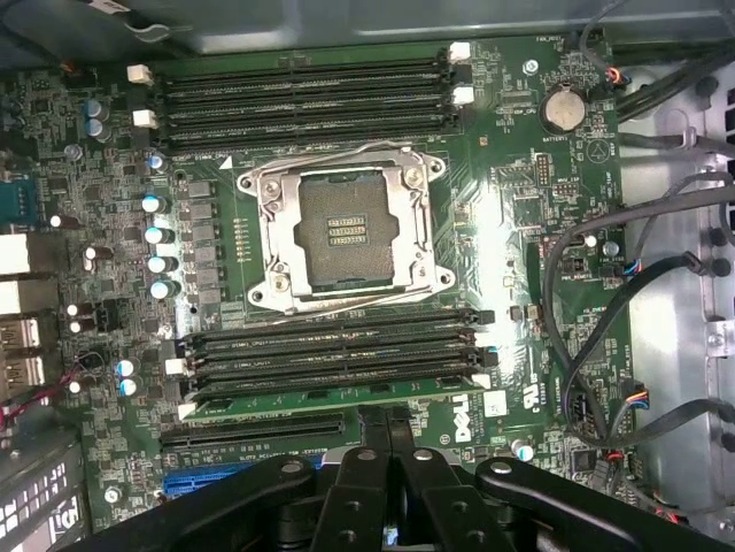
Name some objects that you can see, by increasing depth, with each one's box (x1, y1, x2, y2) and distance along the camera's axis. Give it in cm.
1. cylindrical capacitor: [49, 215, 80, 230]; 21.0 cm
2. cylindrical capacitor: [85, 246, 114, 260]; 21.0 cm
3. cylindrical capacitor: [83, 99, 109, 122]; 21.1 cm
4. cylindrical capacitor: [69, 319, 96, 334]; 21.1 cm
5. cylindrical capacitor: [85, 118, 111, 143]; 21.2 cm
6. cylindrical capacitor: [147, 153, 169, 172]; 21.4 cm
7. cylindrical capacitor: [141, 195, 168, 214]; 21.4 cm
8. cylindrical capacitor: [145, 227, 175, 245]; 21.5 cm
9. cylindrical capacitor: [65, 302, 95, 317]; 21.5 cm
10. cylindrical capacitor: [147, 256, 178, 274]; 21.6 cm
11. cylindrical capacitor: [116, 360, 134, 378]; 21.6 cm
12. cylindrical capacitor: [150, 281, 179, 300]; 21.6 cm
13. cylindrical capacitor: [119, 378, 137, 397]; 21.7 cm
14. cylindrical capacitor: [63, 144, 84, 161]; 21.7 cm
15. blue expansion slot: [163, 455, 322, 498]; 21.9 cm
16. green motherboard: [2, 36, 625, 531]; 22.0 cm
17. black memory slot: [161, 413, 345, 452]; 22.2 cm
18. black memory slot: [195, 362, 477, 402]; 22.8 cm
19. cylindrical capacitor: [602, 240, 620, 258]; 23.1 cm
20. cylindrical capacitor: [511, 439, 534, 462]; 23.4 cm

